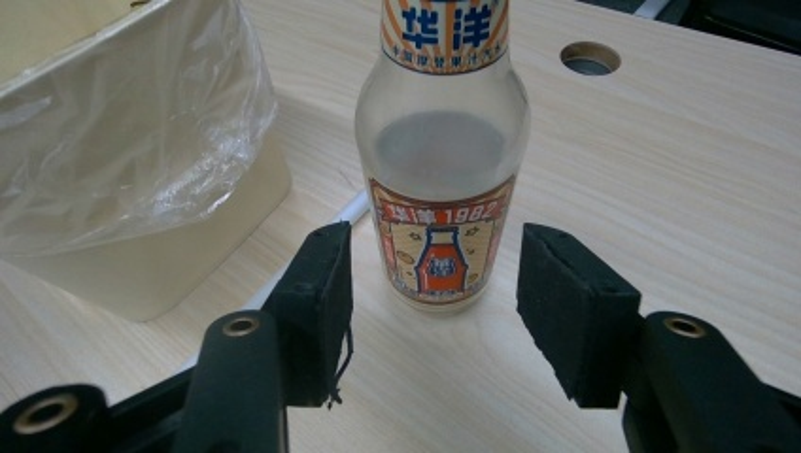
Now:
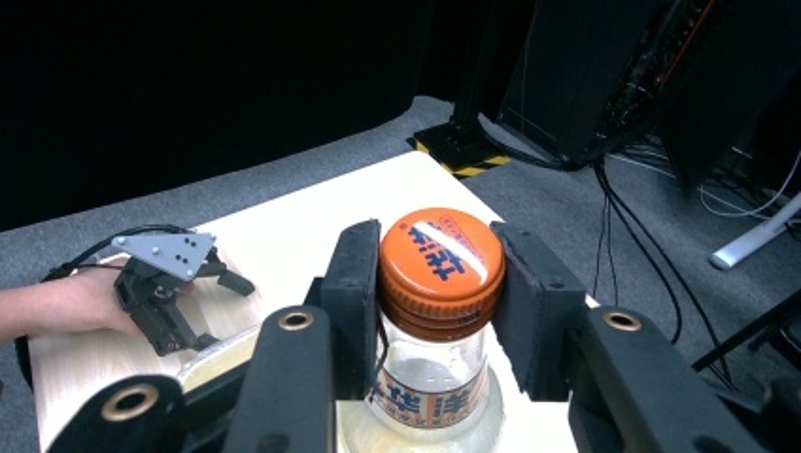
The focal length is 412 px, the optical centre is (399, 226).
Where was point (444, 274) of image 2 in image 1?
moved
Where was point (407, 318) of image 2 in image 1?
moved
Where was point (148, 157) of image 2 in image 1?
out of view
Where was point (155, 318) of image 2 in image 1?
out of view
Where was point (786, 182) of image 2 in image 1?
out of view
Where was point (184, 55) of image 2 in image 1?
out of view
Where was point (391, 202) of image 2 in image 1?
out of view
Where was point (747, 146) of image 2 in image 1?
out of view
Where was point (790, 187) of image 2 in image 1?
out of view
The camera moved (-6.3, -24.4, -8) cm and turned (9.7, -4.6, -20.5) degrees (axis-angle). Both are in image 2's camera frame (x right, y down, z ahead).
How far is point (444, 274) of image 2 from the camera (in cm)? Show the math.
Same point in image 1: it moved, so can't triangulate
Depth ≈ 8.4 cm
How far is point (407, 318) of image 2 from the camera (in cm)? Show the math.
Same point in image 1: it moved, so can't triangulate
Depth ≈ 8.5 cm
